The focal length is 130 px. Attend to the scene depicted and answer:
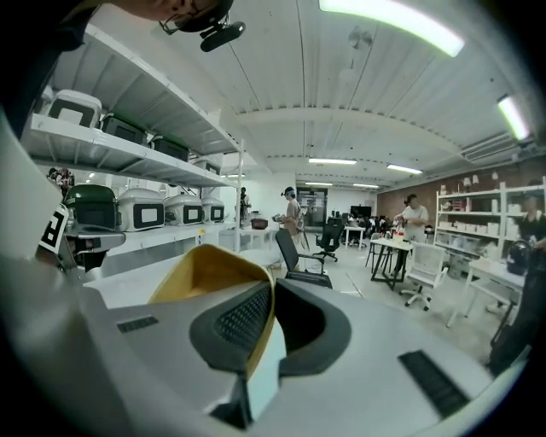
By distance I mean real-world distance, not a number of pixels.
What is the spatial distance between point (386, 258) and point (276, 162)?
3.95m

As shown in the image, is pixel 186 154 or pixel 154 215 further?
pixel 186 154

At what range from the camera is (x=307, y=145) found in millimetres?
2933

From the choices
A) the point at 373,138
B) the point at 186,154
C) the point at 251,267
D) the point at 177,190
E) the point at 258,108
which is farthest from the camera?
the point at 177,190

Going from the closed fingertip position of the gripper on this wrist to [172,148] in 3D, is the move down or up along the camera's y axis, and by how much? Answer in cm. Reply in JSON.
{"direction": "up", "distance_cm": 50.5}

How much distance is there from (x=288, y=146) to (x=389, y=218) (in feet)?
14.95

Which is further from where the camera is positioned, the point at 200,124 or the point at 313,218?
the point at 313,218

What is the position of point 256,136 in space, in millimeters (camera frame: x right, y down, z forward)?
(-367, -1827, 2648)

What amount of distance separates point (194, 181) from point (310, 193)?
4520 mm

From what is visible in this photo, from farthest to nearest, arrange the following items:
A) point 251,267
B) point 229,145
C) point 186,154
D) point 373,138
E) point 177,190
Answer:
point 177,190, point 373,138, point 229,145, point 186,154, point 251,267

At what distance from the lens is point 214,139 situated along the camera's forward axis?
3.525 feet

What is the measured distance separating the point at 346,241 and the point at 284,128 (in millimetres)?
3732

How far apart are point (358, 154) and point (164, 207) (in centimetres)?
418.0

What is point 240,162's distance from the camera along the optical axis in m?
1.37

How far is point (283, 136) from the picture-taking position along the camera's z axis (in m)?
2.65

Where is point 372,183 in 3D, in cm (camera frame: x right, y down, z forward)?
(400.1, -128.2, 429.6)

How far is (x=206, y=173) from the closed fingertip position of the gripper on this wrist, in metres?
0.95

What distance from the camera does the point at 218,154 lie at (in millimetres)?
1663

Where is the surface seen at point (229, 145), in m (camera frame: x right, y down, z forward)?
(-0.459, -0.747, 1.222)

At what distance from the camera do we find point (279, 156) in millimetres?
3781

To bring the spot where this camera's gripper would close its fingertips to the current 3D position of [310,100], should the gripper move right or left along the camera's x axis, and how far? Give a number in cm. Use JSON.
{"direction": "right", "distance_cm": 57.6}

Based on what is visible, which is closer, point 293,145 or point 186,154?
point 186,154

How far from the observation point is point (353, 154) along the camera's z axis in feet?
9.93

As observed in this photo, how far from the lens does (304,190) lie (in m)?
5.01

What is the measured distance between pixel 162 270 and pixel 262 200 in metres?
4.48

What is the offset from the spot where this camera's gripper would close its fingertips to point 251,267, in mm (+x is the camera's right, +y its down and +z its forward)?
(-14, -2, 15)

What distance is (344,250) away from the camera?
371.9 cm
